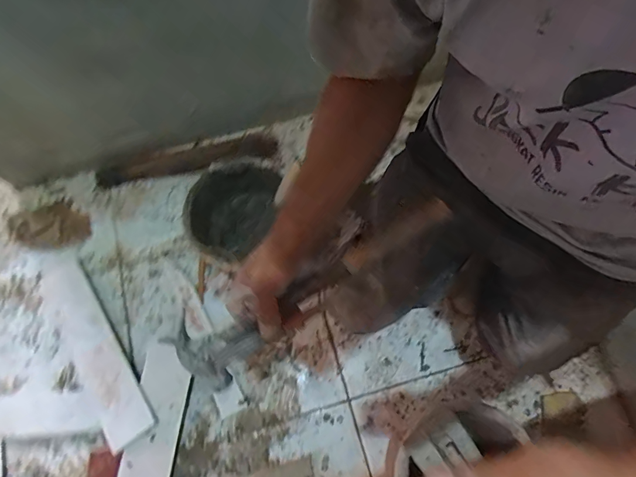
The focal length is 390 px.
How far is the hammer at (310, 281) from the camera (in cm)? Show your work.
Opposite edges: (196, 377), (436, 198)
Physical size across the view ≈ 34.6 cm
Size in the image = √((436 - 196)² + (377 - 198)²) = 299 px
Depth = focal length × physical size / size in the image = 390 × 34.6 / 299 = 45.1 cm
